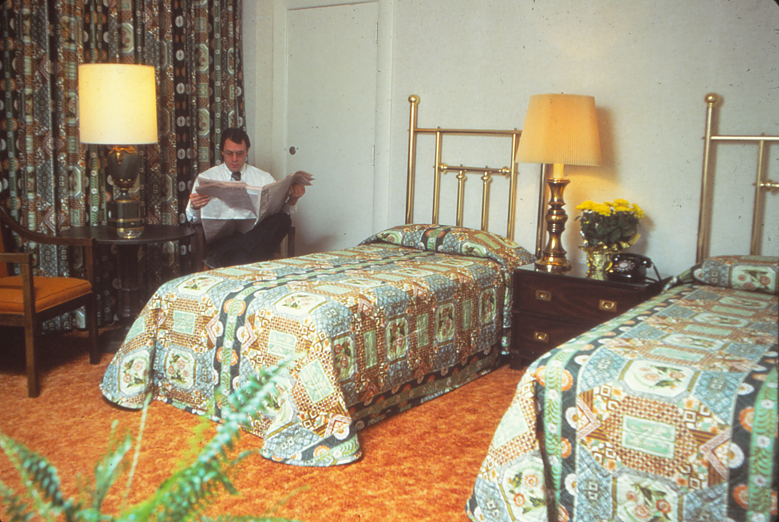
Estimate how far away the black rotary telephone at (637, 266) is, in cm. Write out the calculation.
Opposite edges: (607, 273), (660, 276)
Physical span across the line of sight ≈ 21.9 cm
Span in pixels = sqrt((660 - 607)^2 + (276 - 273)^2) = 53 px
Focal length ≈ 670 px
Depth = focal length * physical span / span in pixels = 670 * 21.9 / 53 = 276.8 cm
